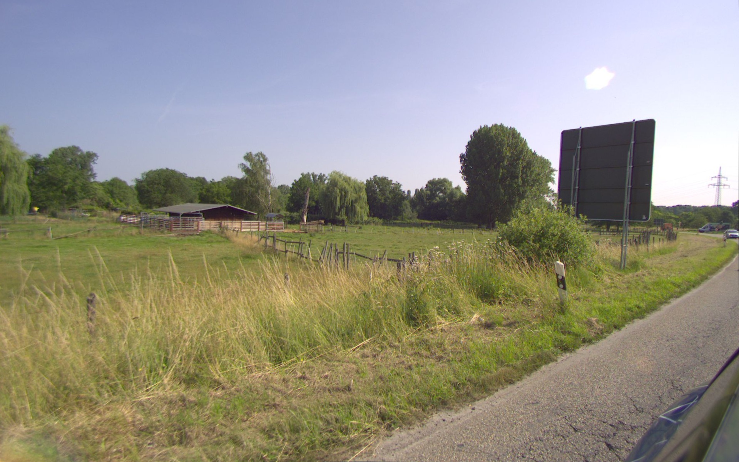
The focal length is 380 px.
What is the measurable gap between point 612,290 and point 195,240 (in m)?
39.8

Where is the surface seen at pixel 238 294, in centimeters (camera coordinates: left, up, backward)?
(438, -225, -1322)

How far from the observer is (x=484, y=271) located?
28.1 feet

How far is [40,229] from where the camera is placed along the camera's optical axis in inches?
1773

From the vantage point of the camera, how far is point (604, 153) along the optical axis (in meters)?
14.3

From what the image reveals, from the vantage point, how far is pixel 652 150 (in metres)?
13.1

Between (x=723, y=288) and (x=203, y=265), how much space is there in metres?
21.8

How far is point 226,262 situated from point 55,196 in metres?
80.1

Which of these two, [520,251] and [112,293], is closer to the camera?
[520,251]

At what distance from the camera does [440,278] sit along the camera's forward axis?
7.35m

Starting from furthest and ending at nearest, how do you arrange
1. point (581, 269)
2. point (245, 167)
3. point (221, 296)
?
point (245, 167) → point (221, 296) → point (581, 269)

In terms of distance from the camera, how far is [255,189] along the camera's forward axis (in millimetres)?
74640

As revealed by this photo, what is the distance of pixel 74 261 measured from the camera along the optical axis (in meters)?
21.5

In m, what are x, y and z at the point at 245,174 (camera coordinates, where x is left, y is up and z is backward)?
(22.87, 9.67, -73.41)

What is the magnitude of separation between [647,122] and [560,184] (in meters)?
3.42

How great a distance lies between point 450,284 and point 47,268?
67.1 feet

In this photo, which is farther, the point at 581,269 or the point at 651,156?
the point at 651,156

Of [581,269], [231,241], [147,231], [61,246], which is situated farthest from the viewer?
[147,231]

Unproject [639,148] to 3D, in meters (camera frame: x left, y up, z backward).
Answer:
(-9.66, 2.63, -13.41)

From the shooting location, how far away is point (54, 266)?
19.2 metres

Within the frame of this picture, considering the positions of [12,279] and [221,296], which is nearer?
[221,296]

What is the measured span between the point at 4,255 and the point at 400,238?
45.2 m

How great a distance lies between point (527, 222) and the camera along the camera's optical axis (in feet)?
35.9
